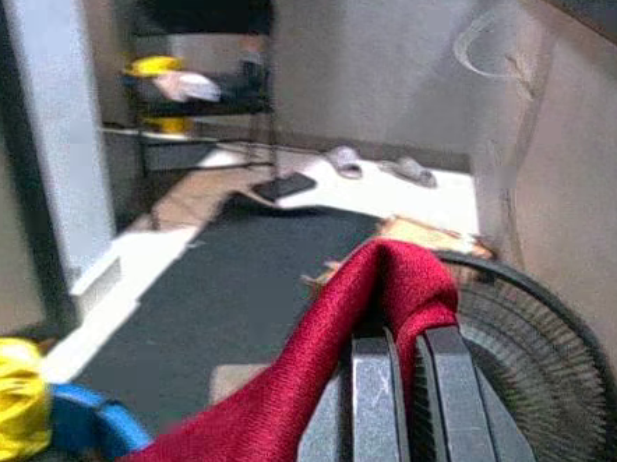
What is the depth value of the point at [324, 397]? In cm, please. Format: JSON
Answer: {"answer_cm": 8.0}
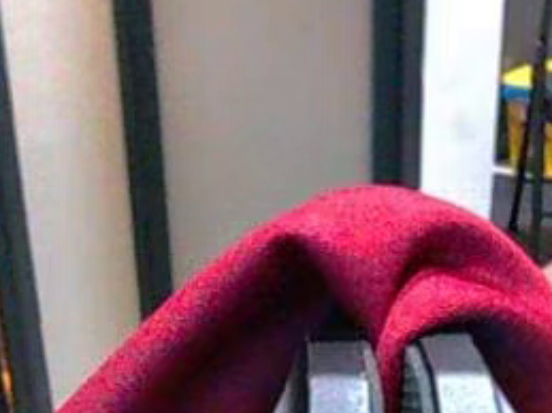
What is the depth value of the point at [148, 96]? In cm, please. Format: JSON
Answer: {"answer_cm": 96.0}
